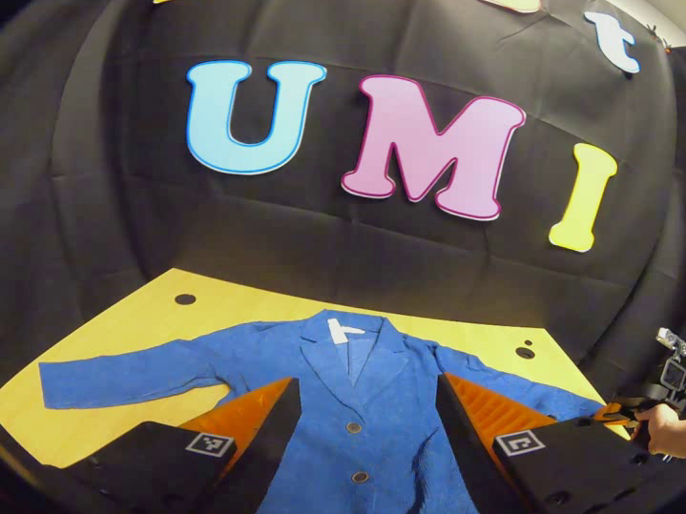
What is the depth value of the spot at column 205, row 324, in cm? About 57.0 cm.
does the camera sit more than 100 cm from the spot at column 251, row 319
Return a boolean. false
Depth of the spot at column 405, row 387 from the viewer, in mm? The spot at column 405, row 387 sits about 468 mm away.
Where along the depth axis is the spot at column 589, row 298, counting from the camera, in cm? 71.5 cm, roughly.
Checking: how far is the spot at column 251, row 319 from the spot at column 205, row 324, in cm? Looks like 10.2 cm.
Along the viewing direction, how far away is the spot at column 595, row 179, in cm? The camera is 54.1 cm from the spot at column 595, row 179.
